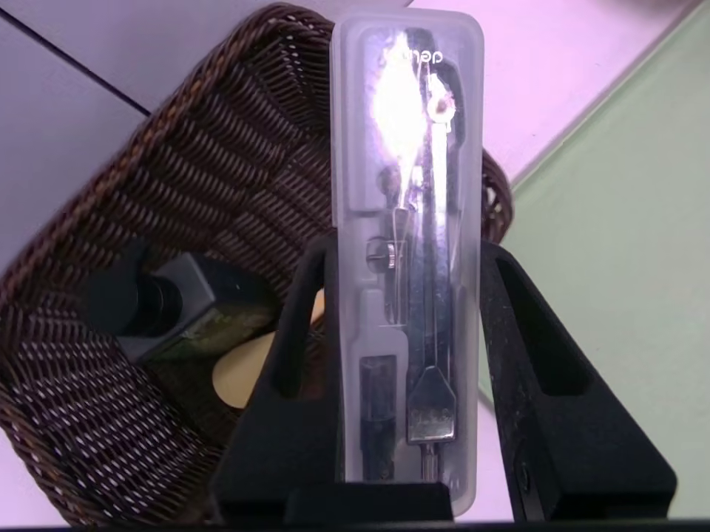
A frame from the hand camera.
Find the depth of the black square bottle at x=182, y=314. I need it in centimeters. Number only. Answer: 24.9
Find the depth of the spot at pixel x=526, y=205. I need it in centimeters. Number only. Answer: 32.4
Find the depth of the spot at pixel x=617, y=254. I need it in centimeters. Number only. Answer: 30.4
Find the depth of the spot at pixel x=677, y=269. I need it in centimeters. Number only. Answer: 29.3
